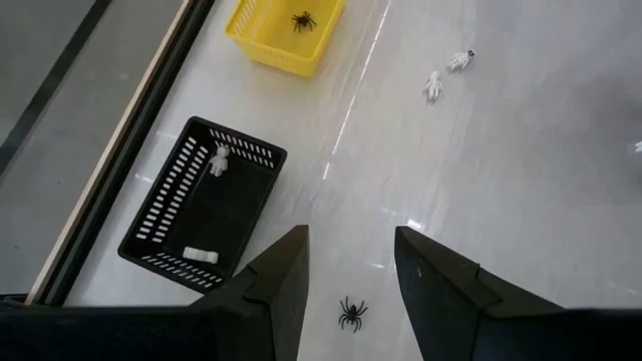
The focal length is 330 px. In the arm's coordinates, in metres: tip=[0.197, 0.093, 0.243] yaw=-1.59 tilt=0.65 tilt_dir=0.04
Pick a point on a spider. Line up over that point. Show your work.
Spider: pixel (351, 316)
Where the gripper would land: (345, 271)
Offset right in the picture ≈ 0.006 m
Offset up in the picture ≈ -0.046 m
Picture right, in the arm's axes = (cos(yaw), sin(yaw)) = (cos(-1.59), sin(-1.59)) = (-0.019, -1.000)
Picture up, in the arm's axes = (-sin(yaw), cos(yaw)) = (1.000, -0.019)
Move = offset right × picture right + offset up × picture up = 0.006 × (-0.019, -1.000) + (-0.046) × (1.000, -0.019) = (-0.046, -0.005) m
New position = tip + move = (0.197, 0.093) + (-0.046, -0.005) = (0.151, 0.088) m
Distance to move = √((-0.046)² + (-0.005)²) = 0.046 m
Lined up before moving (within 0.02 m)? 0.046 ≥ 0.02, so no
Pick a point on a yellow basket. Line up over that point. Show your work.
Yellow basket: pixel (262, 46)
Where the gripper would land: (345, 271)
Offset right in the picture ≈ -0.089 m
Offset up in the picture ≈ 0.238 m
Picture right, in the arm's axes = (cos(yaw), sin(yaw)) = (cos(-1.59), sin(-1.59)) = (-0.019, -1.000)
Picture up, in the arm's axes = (-sin(yaw), cos(yaw)) = (1.000, -0.019)
Move = offset right × picture right + offset up × picture up = -0.089 × (-0.019, -1.000) + 0.238 × (1.000, -0.019) = (0.240, 0.084) m
New position = tip + move = (0.197, 0.093) + (0.240, 0.084) = (0.437, 0.177) m
Distance to move = √(0.240² + 0.084²) = 0.254 m
Lined up before moving (within 0.02 m)? 0.254 ≥ 0.02, so no
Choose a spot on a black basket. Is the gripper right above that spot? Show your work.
Black basket: pixel (202, 209)
Where the gripper would land: (345, 271)
Offset right in the picture ≈ -0.159 m
Offset up in the picture ≈ 0.067 m
Picture right, in the arm's axes = (cos(yaw), sin(yaw)) = (cos(-1.59), sin(-1.59)) = (-0.019, -1.000)
Picture up, in the arm's axes = (-sin(yaw), cos(yaw)) = (1.000, -0.019)
Move = offset right × picture right + offset up × picture up = -0.159 × (-0.019, -1.000) + 0.067 × (1.000, -0.019) = (0.070, 0.158) m
New position = tip + move = (0.197, 0.093) + (0.070, 0.158) = (0.267, 0.251) m
Distance to move = √(0.070² + 0.158²) = 0.173 m
Lined up (within 0.02 m)? 0.173 ≥ 0.02, so no
